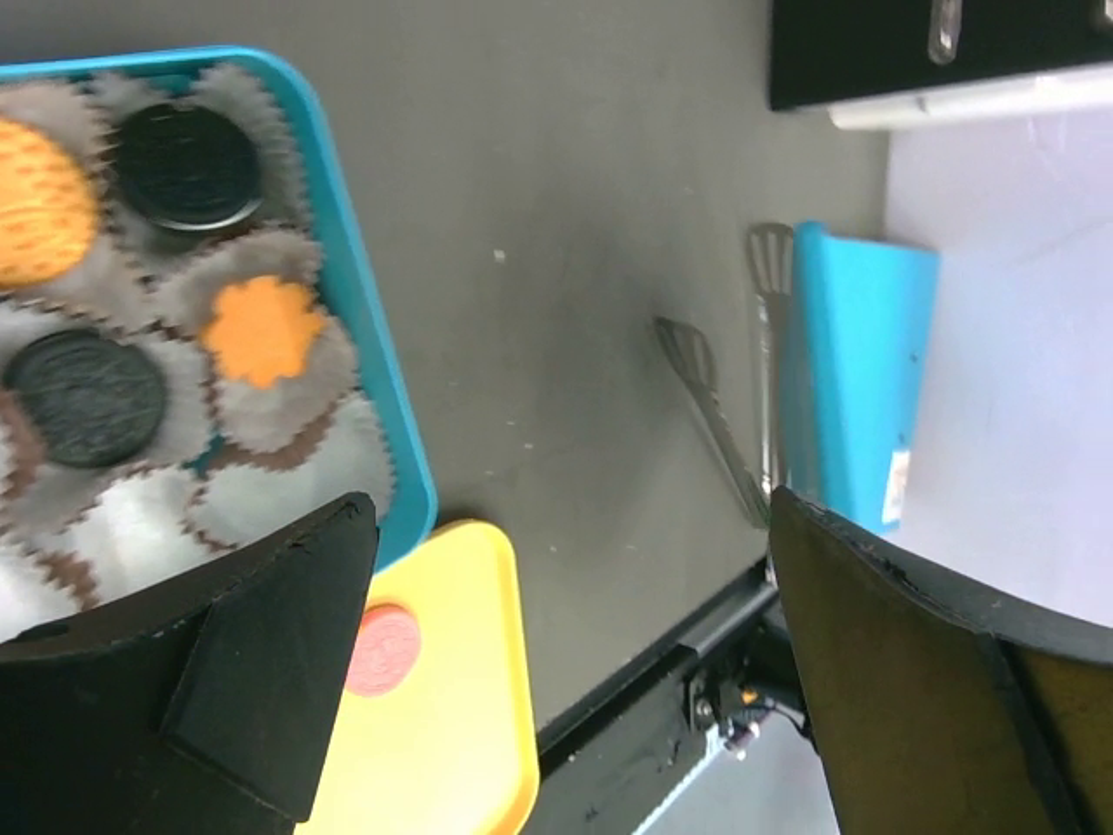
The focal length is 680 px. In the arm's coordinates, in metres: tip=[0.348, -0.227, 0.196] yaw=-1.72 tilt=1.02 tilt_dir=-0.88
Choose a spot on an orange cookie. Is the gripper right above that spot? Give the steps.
Orange cookie: pixel (47, 199)
Spot straight below the gripper: (270, 419)
Error right in the image ≈ -0.062 m
Error up in the image ≈ 0.075 m
Image right, in the arm's axes = (cos(yaw), sin(yaw)) = (cos(-1.72), sin(-1.72)) = (-0.149, -0.989)
Image up, in the arm's axes = (-sin(yaw), cos(yaw)) = (0.989, -0.149)
Move = error right · image right + error up · image up = -0.062 · (-0.149, -0.989) + 0.075 · (0.989, -0.149) = (0.083, 0.050) m
New position = tip + move = (0.348, -0.227) + (0.083, 0.050) = (0.431, -0.177) m
Distance to move = √(0.083² + 0.050²) = 0.097 m
Lined up (within 0.02 m)? 0.097 ≥ 0.02, so no
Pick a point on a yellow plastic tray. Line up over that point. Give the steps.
Yellow plastic tray: pixel (435, 755)
Spot straight below the gripper: (270, 419)
Error right in the image ≈ 0.084 m
Error up in the image ≈ -0.206 m
Image right, in the arm's axes = (cos(yaw), sin(yaw)) = (cos(-1.72), sin(-1.72)) = (-0.149, -0.989)
Image up, in the arm's axes = (-sin(yaw), cos(yaw)) = (0.989, -0.149)
Move = error right · image right + error up · image up = 0.084 · (-0.149, -0.989) + (-0.206) · (0.989, -0.149) = (-0.216, -0.052) m
New position = tip + move = (0.348, -0.227) + (-0.216, -0.052) = (0.132, -0.279) m
Distance to move = √((-0.216)² + (-0.052)²) = 0.222 m
Lined up to begin with (within 0.02 m)? 0.222 ≥ 0.02, so no
